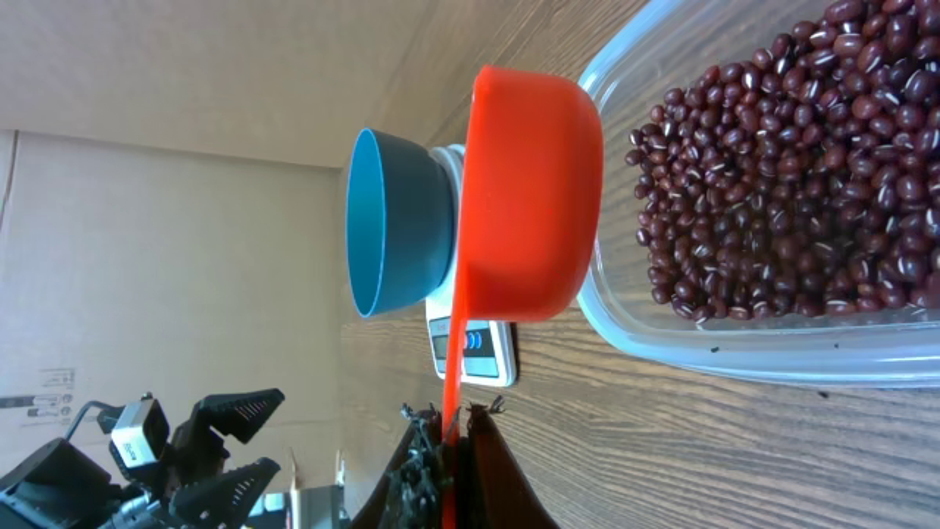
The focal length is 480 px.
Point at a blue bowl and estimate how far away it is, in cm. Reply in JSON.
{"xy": [400, 197], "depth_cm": 35.5}
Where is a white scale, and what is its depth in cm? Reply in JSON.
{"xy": [488, 353], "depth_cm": 38.9}
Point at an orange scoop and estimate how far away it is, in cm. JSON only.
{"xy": [533, 162], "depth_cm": 9.2}
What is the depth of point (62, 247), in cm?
96.2
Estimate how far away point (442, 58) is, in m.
0.538
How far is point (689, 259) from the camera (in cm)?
17.9
